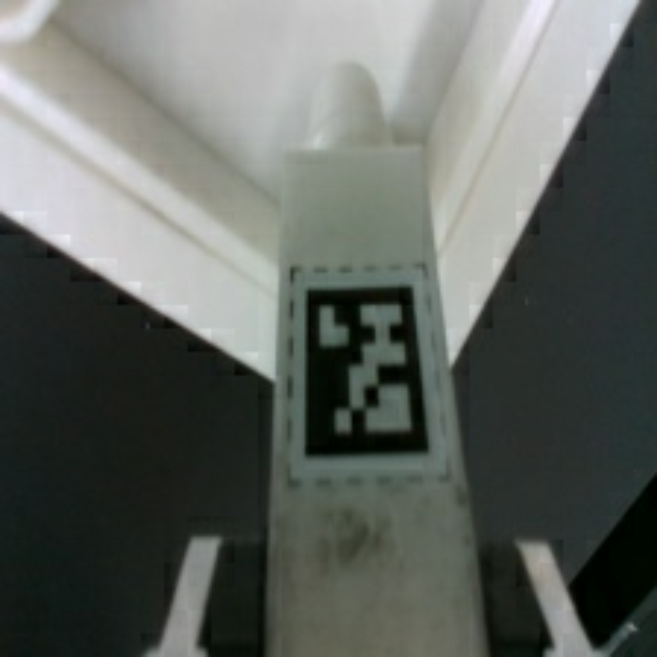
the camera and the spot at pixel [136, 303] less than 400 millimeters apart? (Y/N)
Y
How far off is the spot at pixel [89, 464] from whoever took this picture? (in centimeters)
roughly 22.5 centimeters
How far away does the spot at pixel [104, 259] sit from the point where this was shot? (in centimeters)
roughly 15.6 centimeters
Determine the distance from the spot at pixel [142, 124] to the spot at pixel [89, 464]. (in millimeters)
roughly 117 millimeters
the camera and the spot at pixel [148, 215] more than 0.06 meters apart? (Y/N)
Y
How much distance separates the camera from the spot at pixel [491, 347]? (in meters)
roughly 0.211 meters
